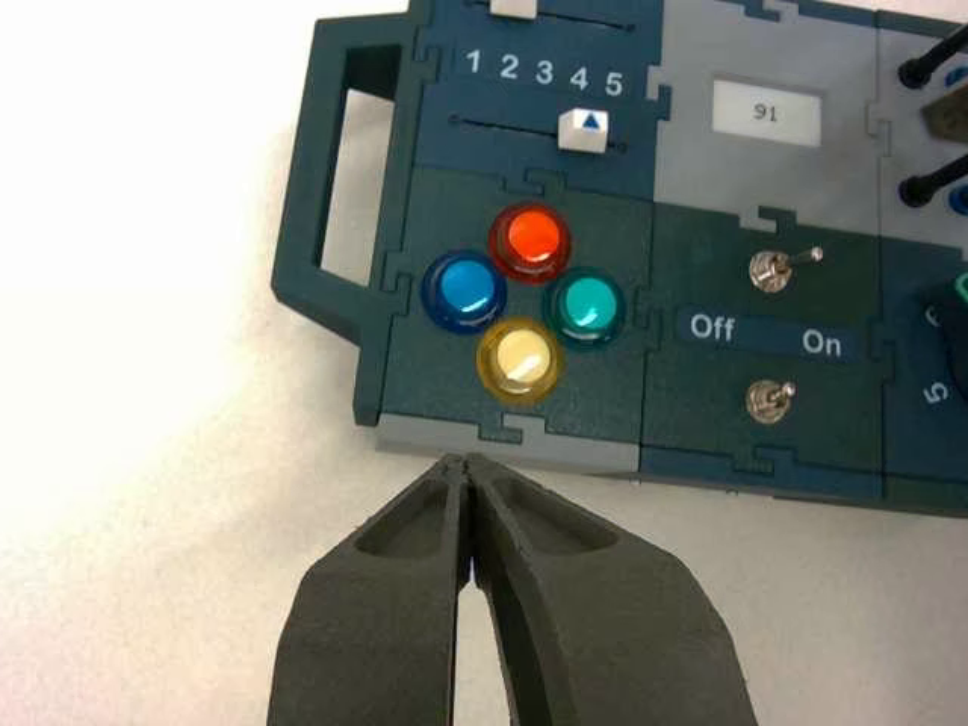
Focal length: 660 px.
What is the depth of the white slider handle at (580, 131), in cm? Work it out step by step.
Real size ≈ 1.8 cm
Edge pixels: (558, 131), (607, 131)
Apparent size = 607 - 558 = 49 px
Distance = focal length × real size / apparent size = 660 × 1.8 / 49 = 24.2 cm
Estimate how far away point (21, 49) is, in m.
0.342
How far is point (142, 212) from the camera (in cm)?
33.4
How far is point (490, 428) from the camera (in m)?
0.244
